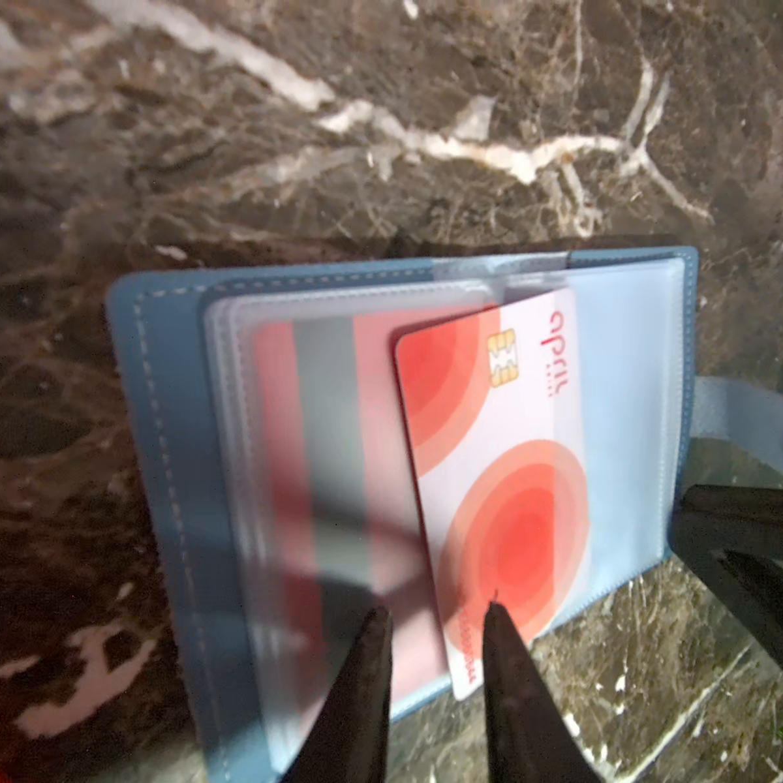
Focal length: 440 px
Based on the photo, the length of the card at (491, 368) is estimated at 0.086 meters.
